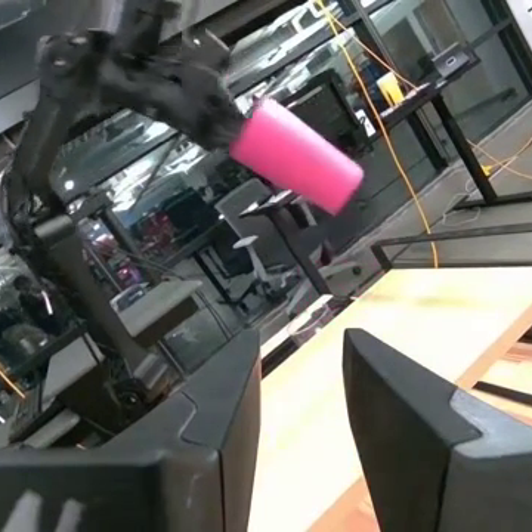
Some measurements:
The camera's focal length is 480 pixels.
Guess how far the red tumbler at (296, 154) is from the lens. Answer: Looks like 51.8 centimetres.
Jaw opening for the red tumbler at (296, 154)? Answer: I'd say 7.3 centimetres.
